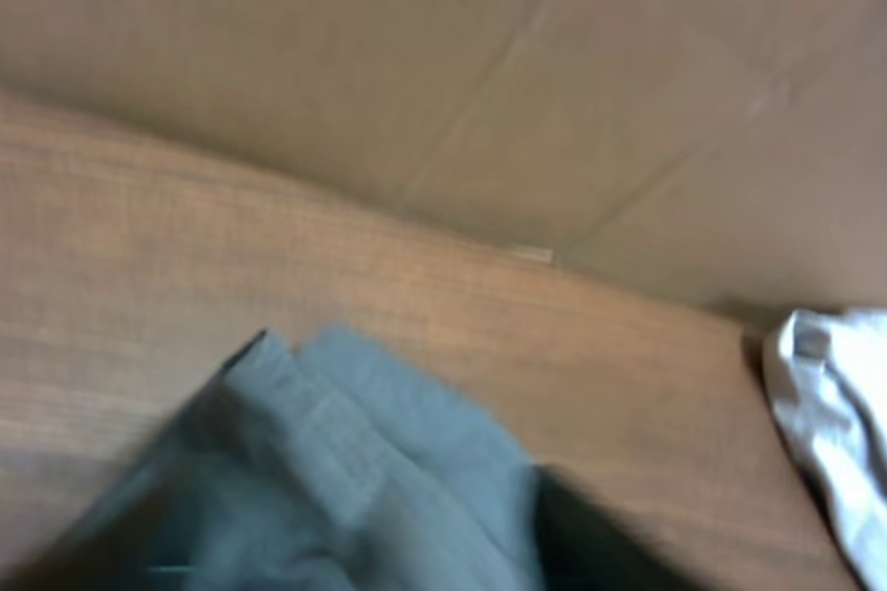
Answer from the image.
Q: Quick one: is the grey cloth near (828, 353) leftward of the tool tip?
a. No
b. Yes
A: a.
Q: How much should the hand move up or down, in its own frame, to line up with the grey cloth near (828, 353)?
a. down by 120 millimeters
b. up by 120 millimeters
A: a.
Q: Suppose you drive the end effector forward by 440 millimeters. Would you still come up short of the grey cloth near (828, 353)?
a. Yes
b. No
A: b.
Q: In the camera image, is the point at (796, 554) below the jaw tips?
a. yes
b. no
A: a.
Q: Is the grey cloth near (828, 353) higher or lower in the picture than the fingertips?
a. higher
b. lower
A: a.
